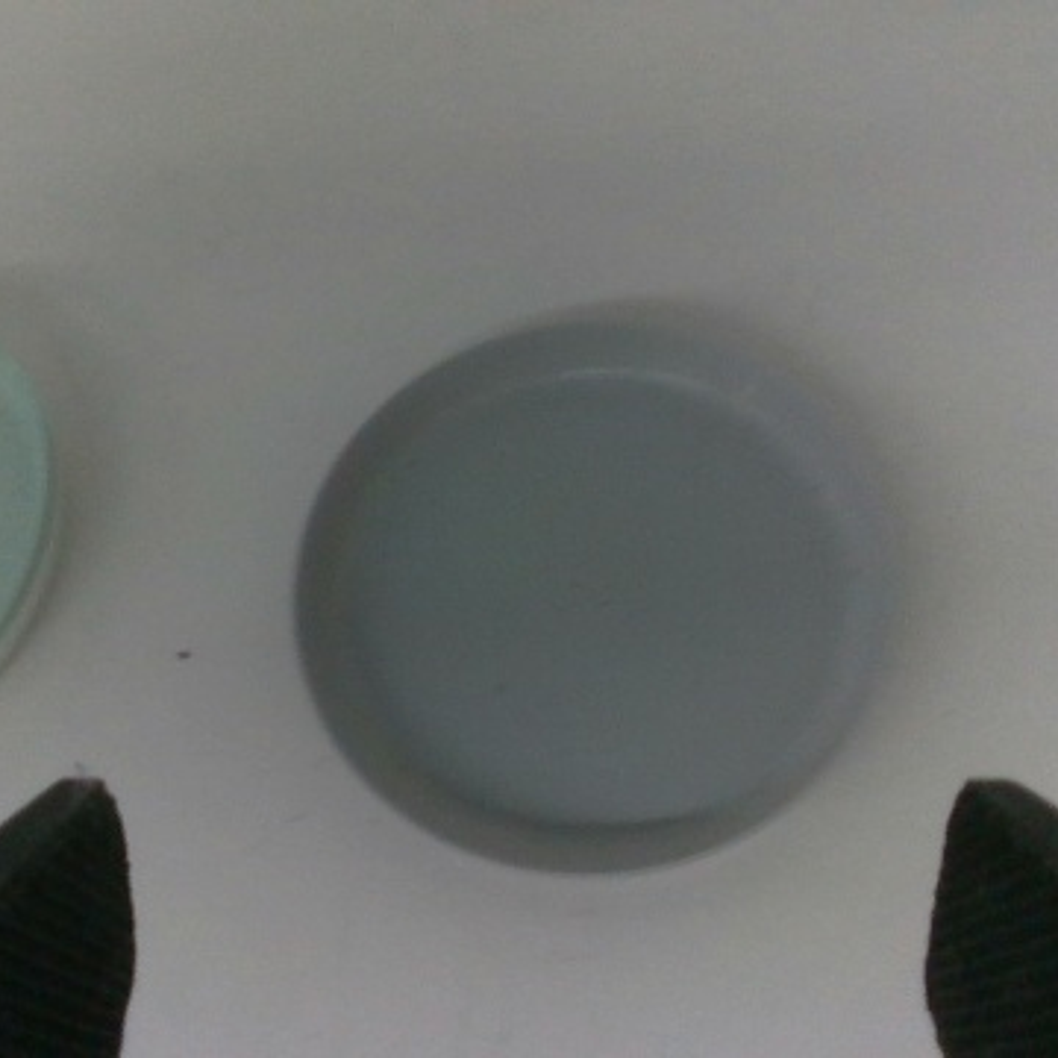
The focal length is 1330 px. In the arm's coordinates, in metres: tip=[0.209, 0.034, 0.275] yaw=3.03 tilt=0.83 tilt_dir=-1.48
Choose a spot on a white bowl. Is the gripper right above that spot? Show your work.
White bowl: pixel (10, 618)
Going straight down, the gripper lands: below the image
Offset right in the image ≈ -0.216 m
Offset up in the image ≈ 0.144 m
Image right, in the arm's axes = (cos(yaw), sin(yaw)) = (cos(3.03), sin(3.03)) = (-0.994, 0.111)
Image up, in the arm's axes = (-sin(yaw), cos(yaw)) = (-0.111, -0.994)
Move = offset right · image right + offset up · image up = -0.216 · (-0.994, 0.111) + 0.144 · (-0.111, -0.994) = (0.199, -0.167) m
Target = tip + move = (0.209, 0.034) + (0.199, -0.167) = (0.408, -0.133) m
Distance to move = √(0.199² + (-0.167)²) = 0.260 m
Lined up (within 0.02 m)? 0.260 ≥ 0.02, so no
